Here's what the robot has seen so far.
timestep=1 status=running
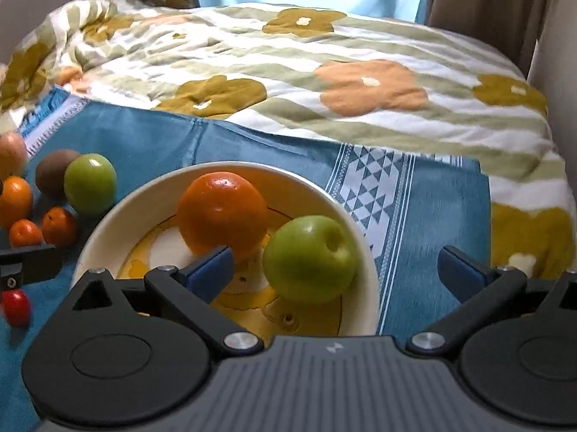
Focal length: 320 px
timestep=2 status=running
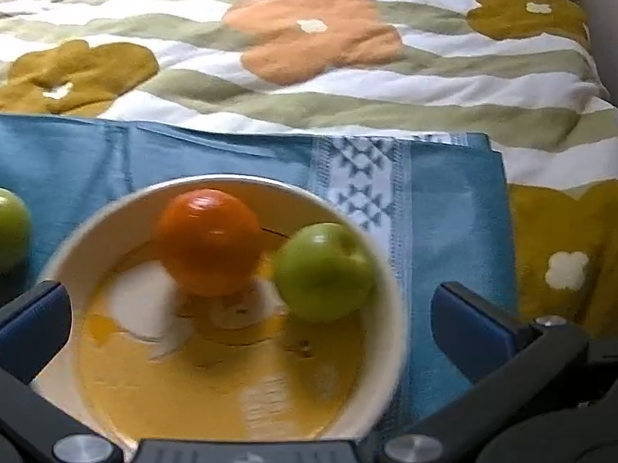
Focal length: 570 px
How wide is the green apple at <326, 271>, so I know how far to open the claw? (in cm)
5.4 centimetres

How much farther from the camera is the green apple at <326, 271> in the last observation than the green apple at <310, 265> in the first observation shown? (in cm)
12.1 centimetres

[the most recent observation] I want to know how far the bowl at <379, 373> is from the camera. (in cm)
26.4 centimetres

